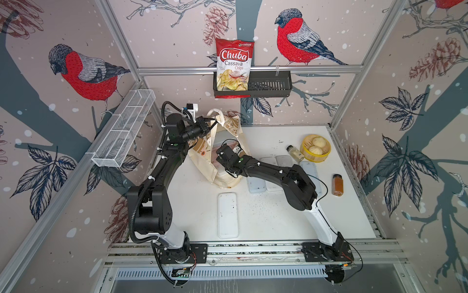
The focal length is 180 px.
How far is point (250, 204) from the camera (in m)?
0.884
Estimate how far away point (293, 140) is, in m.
1.152
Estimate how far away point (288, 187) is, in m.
0.545
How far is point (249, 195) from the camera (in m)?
0.915
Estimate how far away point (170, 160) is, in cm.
57.4
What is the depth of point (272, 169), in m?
0.622
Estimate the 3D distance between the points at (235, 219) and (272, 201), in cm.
20.6
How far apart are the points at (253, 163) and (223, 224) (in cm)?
33.9
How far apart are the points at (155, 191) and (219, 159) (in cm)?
42.8
